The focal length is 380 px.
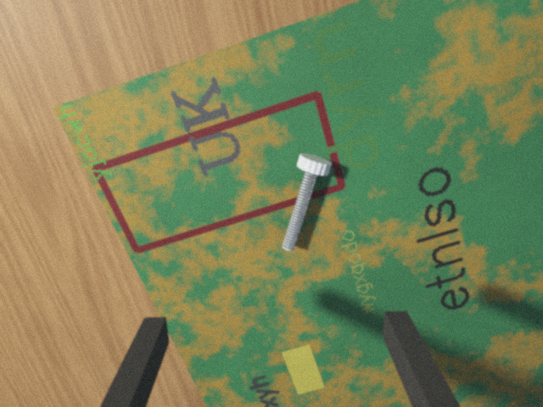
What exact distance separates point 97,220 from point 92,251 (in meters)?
0.017

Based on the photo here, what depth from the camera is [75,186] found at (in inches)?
6.90

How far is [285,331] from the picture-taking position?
8.13 inches

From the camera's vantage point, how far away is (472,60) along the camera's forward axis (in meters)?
0.161

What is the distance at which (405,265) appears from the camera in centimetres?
19.5

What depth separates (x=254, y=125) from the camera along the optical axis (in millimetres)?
167

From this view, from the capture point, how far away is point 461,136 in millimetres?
172

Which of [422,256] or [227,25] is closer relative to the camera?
[227,25]

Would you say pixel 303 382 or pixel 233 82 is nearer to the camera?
pixel 233 82

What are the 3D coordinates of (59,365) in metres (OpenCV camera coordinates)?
(-0.117, 0.090, 0.211)

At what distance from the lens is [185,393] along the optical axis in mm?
221

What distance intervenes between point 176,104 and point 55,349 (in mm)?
150

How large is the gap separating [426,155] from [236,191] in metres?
0.089

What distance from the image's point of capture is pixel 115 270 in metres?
0.191

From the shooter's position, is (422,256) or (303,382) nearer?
(422,256)

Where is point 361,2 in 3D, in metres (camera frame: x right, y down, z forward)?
(0.036, -0.080, 0.152)

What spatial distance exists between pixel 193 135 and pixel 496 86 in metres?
0.134
